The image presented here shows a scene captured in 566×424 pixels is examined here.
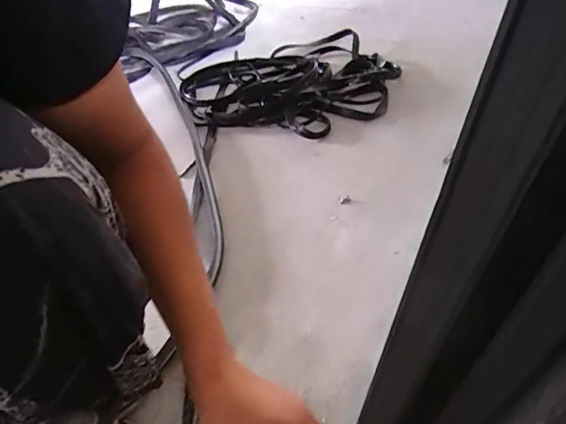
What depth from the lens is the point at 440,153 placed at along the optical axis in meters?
0.842

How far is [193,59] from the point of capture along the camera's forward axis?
1358mm

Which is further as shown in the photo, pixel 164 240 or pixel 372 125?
pixel 372 125

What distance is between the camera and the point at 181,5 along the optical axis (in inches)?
63.92

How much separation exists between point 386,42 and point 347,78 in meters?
0.350

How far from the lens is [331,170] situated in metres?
0.838

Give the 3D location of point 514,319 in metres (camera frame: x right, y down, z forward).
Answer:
(0.099, 0.046, 0.187)

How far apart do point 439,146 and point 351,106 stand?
223mm

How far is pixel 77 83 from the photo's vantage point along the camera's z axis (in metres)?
0.257

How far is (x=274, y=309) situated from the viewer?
0.608 m

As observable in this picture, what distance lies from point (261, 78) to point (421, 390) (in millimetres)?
983

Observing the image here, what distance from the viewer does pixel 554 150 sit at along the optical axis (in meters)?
0.157

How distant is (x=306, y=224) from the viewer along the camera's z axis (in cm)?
74.8

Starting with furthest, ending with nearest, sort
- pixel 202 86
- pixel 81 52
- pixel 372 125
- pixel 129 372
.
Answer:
pixel 202 86, pixel 372 125, pixel 81 52, pixel 129 372

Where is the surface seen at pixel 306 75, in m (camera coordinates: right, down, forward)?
(0.059, -0.341, 1.088)

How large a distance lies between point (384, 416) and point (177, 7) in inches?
64.97

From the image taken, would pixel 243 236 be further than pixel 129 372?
Yes

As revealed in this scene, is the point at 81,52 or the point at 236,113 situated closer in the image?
the point at 81,52

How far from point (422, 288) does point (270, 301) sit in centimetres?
35.9

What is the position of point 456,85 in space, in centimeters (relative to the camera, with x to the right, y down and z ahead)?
(36.2, -26.5, 91.3)

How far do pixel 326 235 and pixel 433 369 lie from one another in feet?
1.384

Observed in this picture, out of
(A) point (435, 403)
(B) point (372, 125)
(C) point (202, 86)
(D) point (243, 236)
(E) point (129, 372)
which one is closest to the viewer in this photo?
(E) point (129, 372)

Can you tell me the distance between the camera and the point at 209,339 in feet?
1.137
